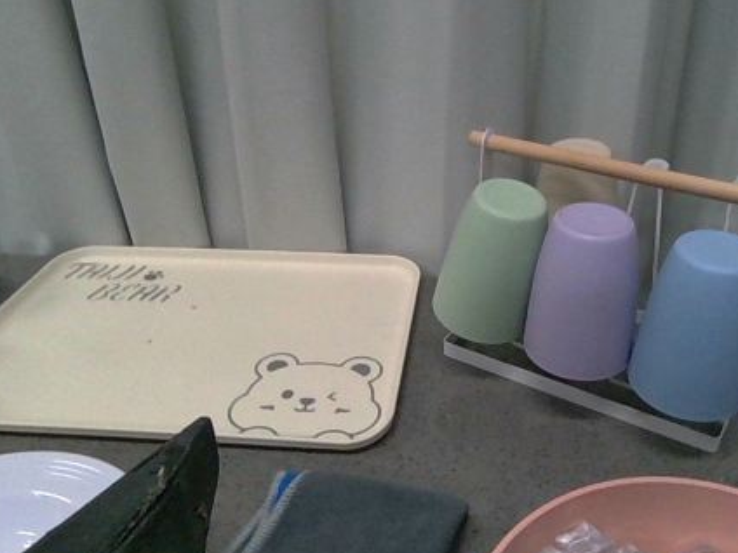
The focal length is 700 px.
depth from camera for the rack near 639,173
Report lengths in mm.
492
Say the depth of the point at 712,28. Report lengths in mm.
585
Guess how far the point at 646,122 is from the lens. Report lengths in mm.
601
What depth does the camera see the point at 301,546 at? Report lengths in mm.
409
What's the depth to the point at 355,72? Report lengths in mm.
641
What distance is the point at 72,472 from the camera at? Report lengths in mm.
462
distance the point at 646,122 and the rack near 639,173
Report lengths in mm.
136
